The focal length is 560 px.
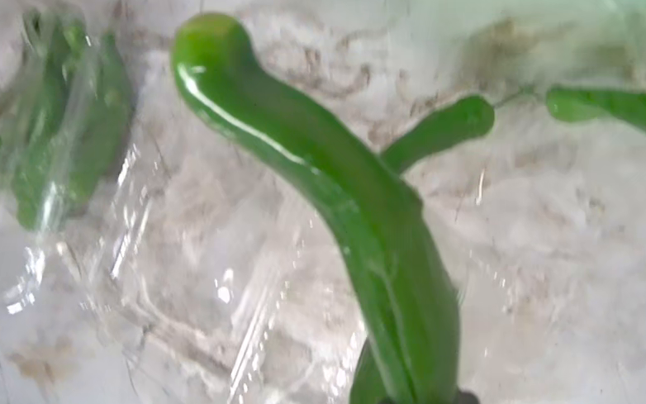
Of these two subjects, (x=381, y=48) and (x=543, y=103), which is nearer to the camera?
(x=543, y=103)

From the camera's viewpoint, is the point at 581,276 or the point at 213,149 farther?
the point at 213,149

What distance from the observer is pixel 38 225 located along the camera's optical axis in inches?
15.95

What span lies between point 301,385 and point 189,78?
285 mm

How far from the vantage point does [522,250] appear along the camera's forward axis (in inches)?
11.21

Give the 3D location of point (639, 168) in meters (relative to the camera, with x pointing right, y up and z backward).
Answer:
(0.158, 0.014, -0.255)

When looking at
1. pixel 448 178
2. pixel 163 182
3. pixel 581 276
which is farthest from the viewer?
pixel 163 182

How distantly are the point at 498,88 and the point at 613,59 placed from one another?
61mm

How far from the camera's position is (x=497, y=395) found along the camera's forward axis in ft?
0.975

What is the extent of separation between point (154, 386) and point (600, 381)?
26.9cm

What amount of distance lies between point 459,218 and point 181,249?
18.1 cm

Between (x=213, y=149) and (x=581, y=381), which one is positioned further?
(x=213, y=149)

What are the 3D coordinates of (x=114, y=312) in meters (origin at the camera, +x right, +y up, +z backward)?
(-0.129, -0.062, -0.407)

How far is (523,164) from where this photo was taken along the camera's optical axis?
0.921 feet

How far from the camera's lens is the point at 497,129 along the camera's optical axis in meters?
0.285

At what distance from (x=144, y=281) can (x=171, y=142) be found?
0.277ft

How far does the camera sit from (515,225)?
0.285 metres

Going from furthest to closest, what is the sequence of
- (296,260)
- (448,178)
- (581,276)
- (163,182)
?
(163,182), (296,260), (448,178), (581,276)

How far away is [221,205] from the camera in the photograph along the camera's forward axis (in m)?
0.366

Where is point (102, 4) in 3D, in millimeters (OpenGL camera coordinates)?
(-147, 129, -400)

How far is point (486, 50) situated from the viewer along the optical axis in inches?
11.21

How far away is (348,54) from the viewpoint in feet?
1.054

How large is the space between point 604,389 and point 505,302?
2.39 inches
